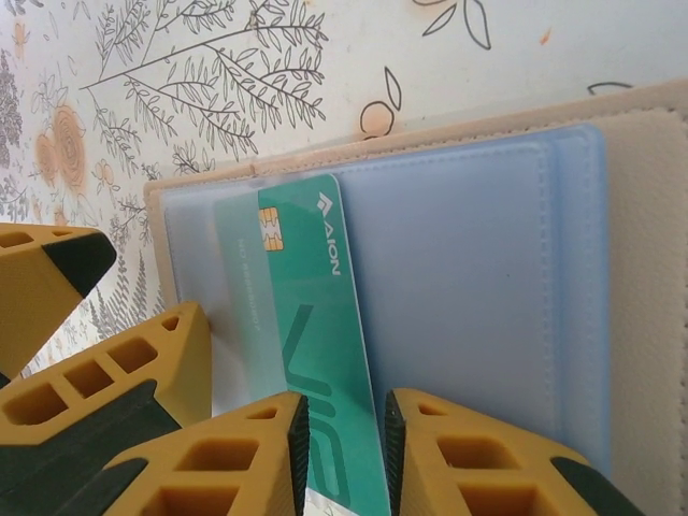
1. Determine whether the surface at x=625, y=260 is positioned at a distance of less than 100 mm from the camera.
yes
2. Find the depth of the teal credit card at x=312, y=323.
109 mm
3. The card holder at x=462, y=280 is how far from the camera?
81 mm
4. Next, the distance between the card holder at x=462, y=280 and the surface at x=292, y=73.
68 mm
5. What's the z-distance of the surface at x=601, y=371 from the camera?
71 mm
